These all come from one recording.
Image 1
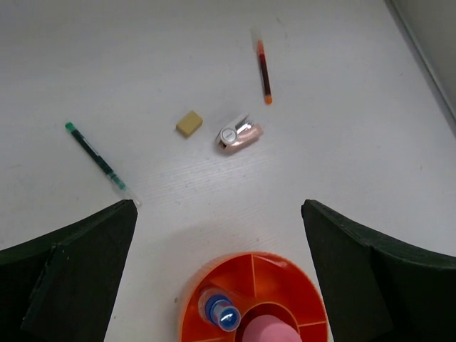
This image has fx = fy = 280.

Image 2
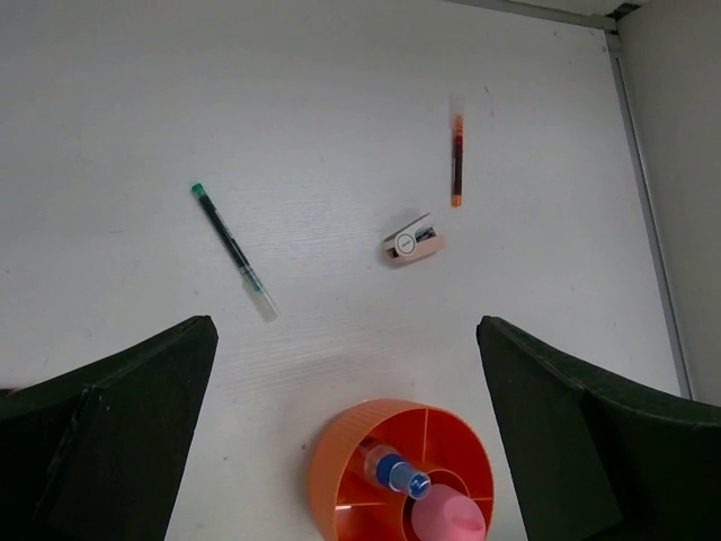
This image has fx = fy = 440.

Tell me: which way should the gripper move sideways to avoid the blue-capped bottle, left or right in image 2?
left
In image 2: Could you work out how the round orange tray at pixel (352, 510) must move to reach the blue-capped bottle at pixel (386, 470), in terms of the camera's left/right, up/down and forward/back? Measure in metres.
right by 0.025 / up by 0.045 / back by 0.033
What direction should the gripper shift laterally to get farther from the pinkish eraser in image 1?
left
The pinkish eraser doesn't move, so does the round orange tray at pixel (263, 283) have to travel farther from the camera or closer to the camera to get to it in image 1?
closer
